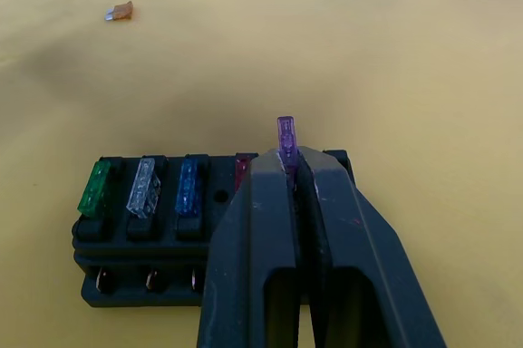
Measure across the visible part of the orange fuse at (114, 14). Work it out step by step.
Physical span ≈ 2.2 cm
Opposite edges: (104, 18), (133, 8)
Apparent span = √((133 − 104)² + (18 − 8)²) = 31 px
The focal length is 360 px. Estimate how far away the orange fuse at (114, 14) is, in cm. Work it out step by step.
Distance = focal length × physical span ÷ apparent span = 360 × 2.2 ÷ 31 = 25.5 cm
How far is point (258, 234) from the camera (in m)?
0.061
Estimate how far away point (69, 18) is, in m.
0.257
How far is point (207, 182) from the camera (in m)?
0.135
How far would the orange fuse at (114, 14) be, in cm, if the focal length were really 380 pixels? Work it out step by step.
Distance = focal length × physical span ÷ apparent span = 380 × 2.2 ÷ 31 = 27.0 cm
